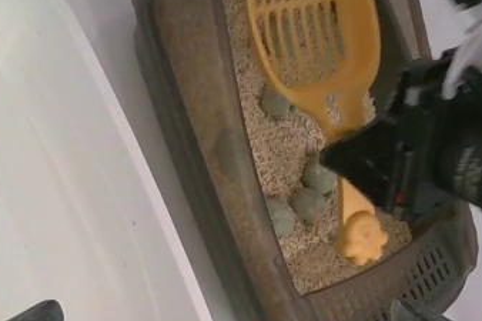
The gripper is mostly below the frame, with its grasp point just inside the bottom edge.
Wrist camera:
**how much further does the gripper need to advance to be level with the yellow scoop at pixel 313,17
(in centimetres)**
32.1 cm from the fingertips.

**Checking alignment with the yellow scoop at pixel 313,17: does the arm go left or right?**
It's right for the yellow scoop at pixel 313,17.

